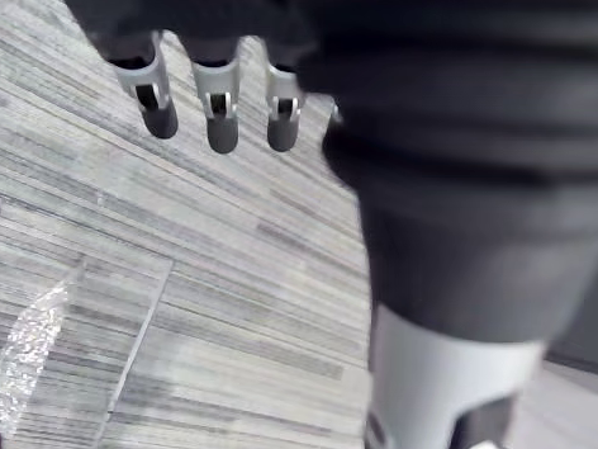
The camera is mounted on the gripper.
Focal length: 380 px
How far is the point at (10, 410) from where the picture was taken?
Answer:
49.6 centimeters.
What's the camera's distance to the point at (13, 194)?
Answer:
48.6 centimeters.
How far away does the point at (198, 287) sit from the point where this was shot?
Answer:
64.4 centimeters.
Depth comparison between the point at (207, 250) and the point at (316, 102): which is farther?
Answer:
The point at (316, 102).
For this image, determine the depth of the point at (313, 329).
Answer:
79.2 centimeters.
